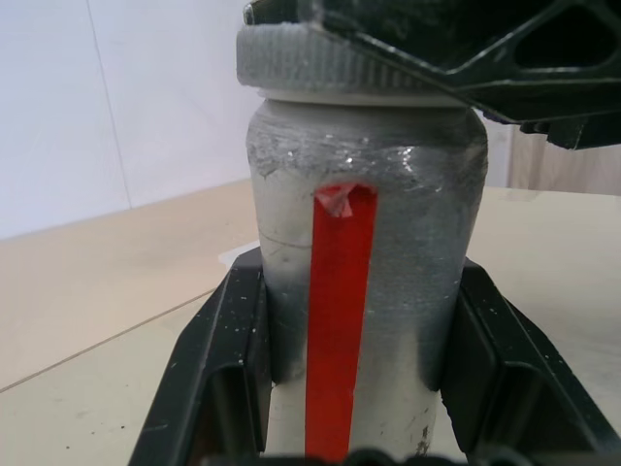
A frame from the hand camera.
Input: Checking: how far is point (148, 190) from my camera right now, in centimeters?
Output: 68.7 cm
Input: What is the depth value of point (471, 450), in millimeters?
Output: 69 mm
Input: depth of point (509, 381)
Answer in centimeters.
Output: 6.0 cm
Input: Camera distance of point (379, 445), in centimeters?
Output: 8.0 cm
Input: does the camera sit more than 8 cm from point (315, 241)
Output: no
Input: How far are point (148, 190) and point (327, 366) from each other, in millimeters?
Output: 692 mm
